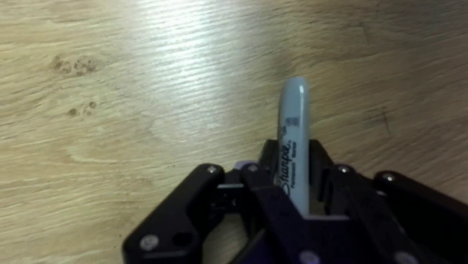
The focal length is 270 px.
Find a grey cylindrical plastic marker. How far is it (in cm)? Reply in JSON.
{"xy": [296, 143], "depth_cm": 15.4}
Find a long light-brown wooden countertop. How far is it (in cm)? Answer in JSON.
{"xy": [109, 165], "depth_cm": 16.0}
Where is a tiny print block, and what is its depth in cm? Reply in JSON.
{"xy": [292, 121], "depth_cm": 15.6}
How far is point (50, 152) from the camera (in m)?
0.16
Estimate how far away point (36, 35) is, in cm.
16.3
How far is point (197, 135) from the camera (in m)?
0.17
